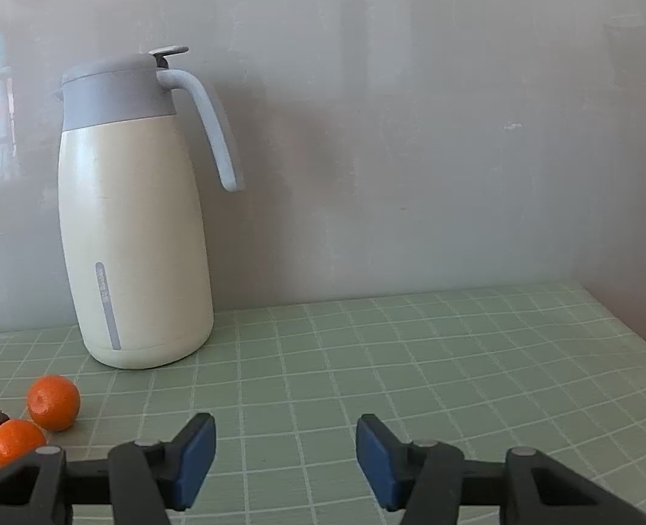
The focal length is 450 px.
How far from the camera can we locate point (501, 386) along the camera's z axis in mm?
336

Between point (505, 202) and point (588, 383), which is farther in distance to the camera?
point (505, 202)

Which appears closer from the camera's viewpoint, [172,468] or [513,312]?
[172,468]

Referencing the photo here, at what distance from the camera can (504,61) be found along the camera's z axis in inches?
18.25

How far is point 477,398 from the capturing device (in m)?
0.322

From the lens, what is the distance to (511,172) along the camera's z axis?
1.652 feet

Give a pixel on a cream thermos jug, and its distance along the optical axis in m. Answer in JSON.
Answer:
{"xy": [136, 244], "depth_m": 0.333}

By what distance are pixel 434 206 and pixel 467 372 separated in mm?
211

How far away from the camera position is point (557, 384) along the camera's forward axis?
33.3 centimetres

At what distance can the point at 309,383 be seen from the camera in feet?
1.138

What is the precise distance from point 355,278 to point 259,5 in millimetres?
316

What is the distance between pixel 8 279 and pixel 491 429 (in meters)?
0.522

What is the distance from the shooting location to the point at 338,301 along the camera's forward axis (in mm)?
489

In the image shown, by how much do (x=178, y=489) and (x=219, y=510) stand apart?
0.554ft

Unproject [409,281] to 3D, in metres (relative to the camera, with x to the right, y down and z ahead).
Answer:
(0.101, 0.020, 0.524)

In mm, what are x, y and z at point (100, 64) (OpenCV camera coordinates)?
(-167, -159, 298)

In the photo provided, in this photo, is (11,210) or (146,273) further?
(11,210)

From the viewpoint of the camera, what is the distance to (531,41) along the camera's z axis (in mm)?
460
